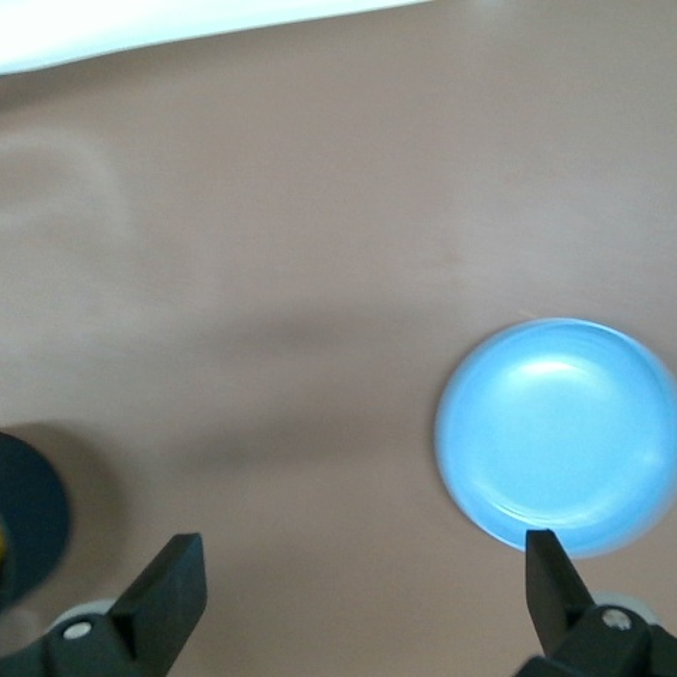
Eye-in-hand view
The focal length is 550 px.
Distance between end-effector fingertips and the pot at (x=24, y=509) in m? Tell me briefly. Approximately 0.404 m.
